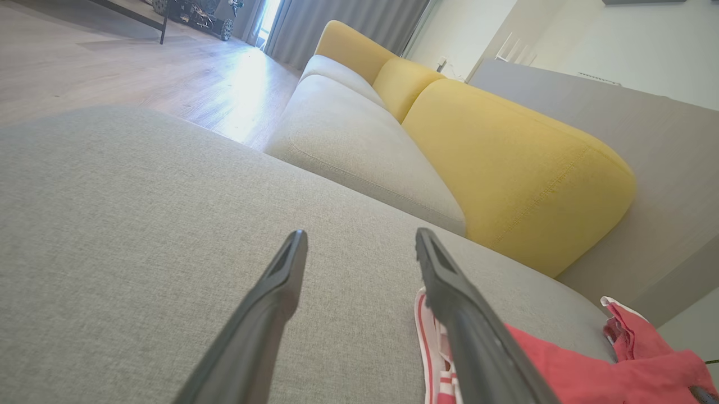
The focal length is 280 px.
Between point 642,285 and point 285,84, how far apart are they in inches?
102.98

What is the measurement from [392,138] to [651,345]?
32.16 inches

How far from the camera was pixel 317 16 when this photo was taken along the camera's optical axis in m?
3.068

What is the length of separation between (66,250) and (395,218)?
1.208ft

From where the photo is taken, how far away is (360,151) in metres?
0.681

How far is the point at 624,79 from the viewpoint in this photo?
1.113 meters

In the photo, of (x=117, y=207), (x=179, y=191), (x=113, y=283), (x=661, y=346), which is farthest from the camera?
(x=661, y=346)

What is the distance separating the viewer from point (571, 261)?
0.785 m

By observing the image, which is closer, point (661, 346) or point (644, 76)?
point (661, 346)

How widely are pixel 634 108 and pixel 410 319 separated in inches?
41.60

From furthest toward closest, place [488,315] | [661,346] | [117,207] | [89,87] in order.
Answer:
1. [89,87]
2. [661,346]
3. [117,207]
4. [488,315]

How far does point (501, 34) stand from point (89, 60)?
2140 mm

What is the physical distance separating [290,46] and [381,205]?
346.7 centimetres

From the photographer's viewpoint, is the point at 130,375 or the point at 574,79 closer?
the point at 130,375

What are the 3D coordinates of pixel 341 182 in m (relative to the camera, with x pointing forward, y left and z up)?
(0.617, 0.039, 0.071)

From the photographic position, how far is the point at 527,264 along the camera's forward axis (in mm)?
769

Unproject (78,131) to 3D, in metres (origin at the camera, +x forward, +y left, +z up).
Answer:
(0.267, 0.288, 0.085)

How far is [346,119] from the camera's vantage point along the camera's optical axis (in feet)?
2.777

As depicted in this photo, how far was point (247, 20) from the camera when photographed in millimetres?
2993

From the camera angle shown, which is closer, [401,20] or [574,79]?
[574,79]

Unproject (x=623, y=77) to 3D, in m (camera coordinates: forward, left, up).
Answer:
(1.118, -1.137, 0.590)

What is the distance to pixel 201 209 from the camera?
250 millimetres

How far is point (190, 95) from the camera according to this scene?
1329 millimetres
